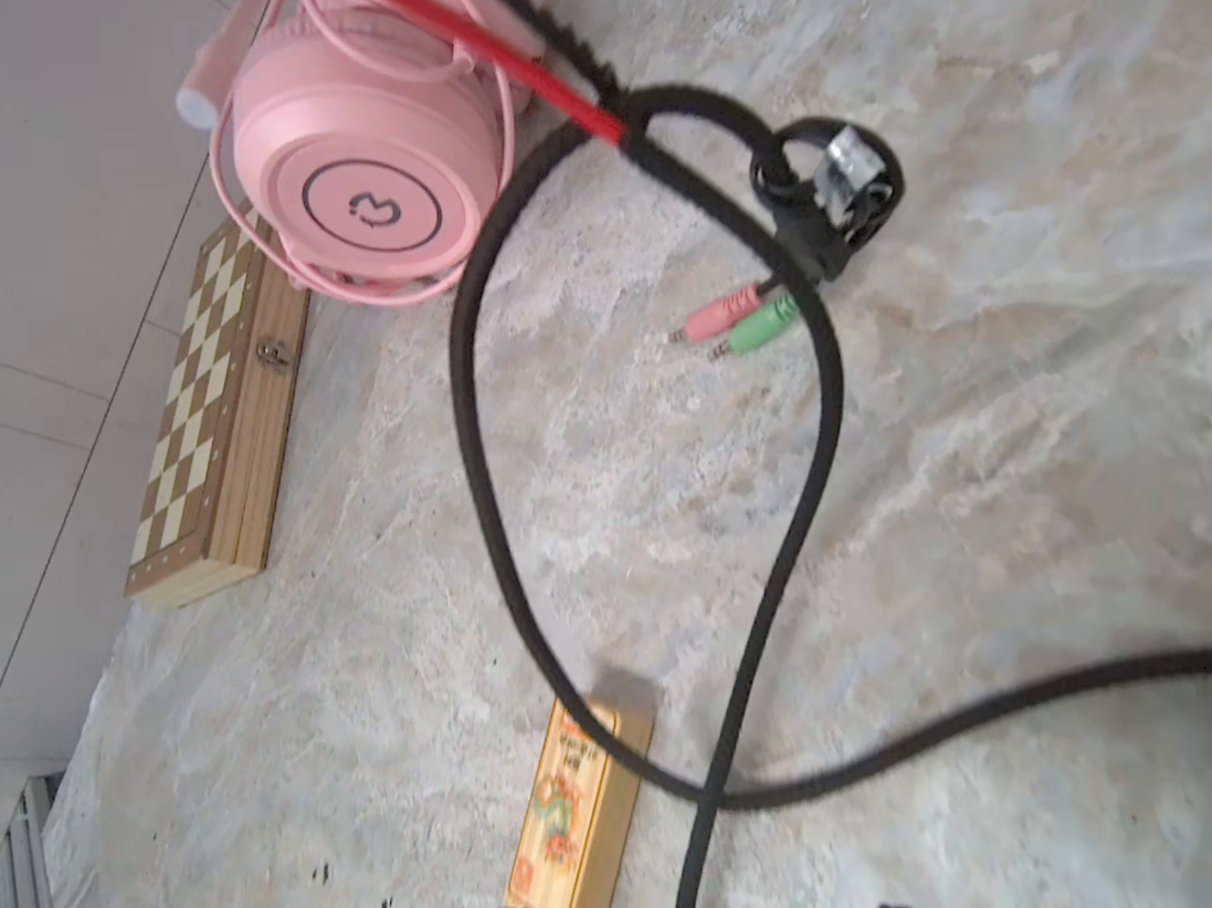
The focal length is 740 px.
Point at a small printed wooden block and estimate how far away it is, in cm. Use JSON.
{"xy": [585, 792], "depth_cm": 20.5}
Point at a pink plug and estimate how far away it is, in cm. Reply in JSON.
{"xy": [709, 323], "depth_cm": 23.4}
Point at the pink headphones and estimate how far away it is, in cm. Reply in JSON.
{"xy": [364, 115], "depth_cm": 26.4}
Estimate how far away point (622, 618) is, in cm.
23.1
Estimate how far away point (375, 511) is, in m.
0.34
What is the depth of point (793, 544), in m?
0.19
